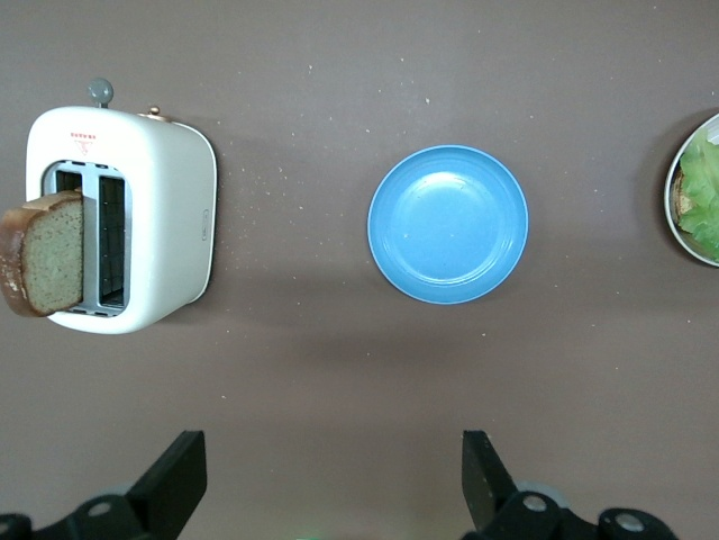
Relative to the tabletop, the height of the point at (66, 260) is 7.1 inches.
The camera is 22.5 inches above the tabletop.
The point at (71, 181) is 5.7 inches above the tabletop.
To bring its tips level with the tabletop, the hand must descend 16.7 inches.
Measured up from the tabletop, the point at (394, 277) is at 0.8 inches.
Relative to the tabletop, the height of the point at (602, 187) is 0.0 inches.
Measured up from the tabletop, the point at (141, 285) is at 6.4 inches.
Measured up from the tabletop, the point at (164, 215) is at 5.7 inches.
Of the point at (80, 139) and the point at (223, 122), the point at (223, 122) is lower.
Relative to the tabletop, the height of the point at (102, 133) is 6.4 inches.
